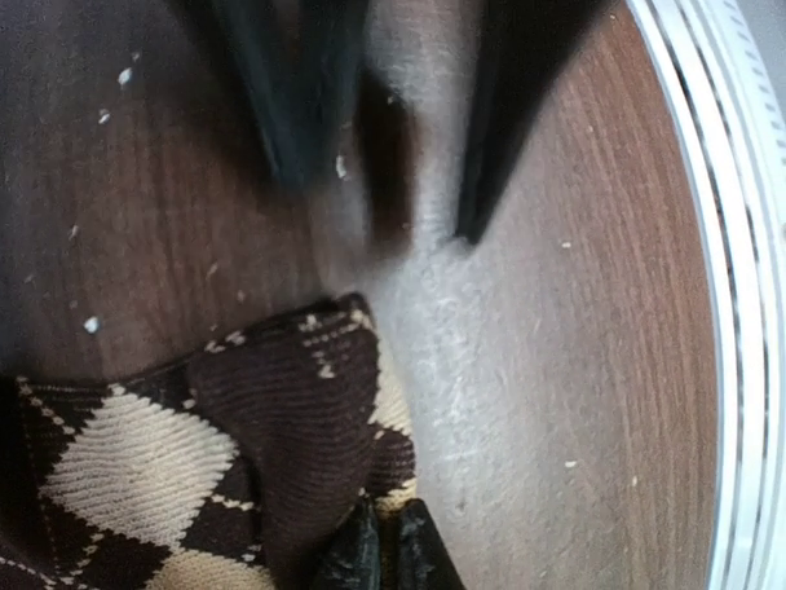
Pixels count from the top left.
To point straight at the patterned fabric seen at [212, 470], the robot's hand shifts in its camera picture up.
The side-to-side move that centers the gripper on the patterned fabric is four centimetres to the left.
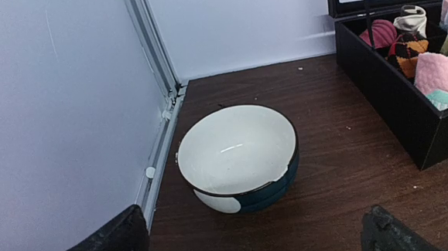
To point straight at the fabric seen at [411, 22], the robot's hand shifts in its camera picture up.
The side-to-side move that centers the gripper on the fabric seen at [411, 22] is twenty-three centimetres to the right.
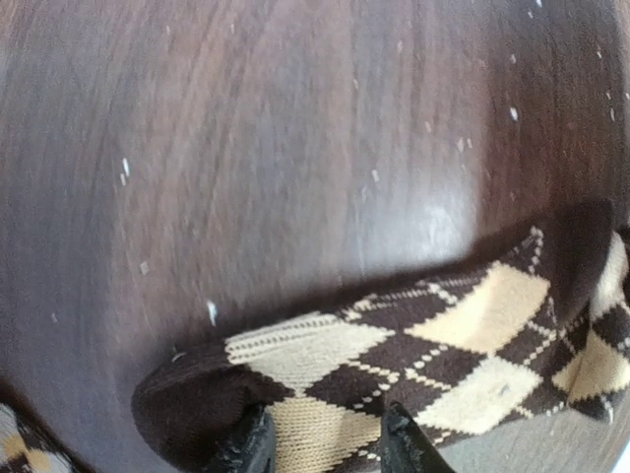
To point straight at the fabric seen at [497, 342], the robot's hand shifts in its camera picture up.
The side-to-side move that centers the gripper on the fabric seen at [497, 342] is six centimetres to the right.
